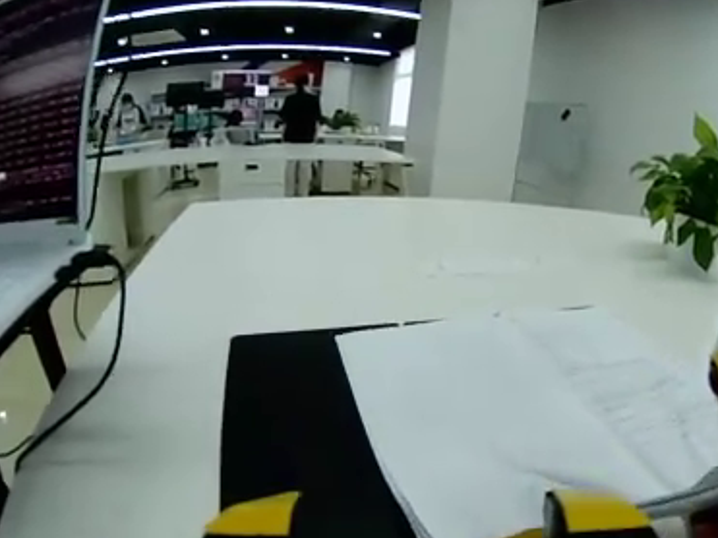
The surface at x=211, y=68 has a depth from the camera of 619.3 centimeters.
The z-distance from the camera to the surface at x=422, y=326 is 44.1 centimeters.
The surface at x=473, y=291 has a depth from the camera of 54.7 centimeters.
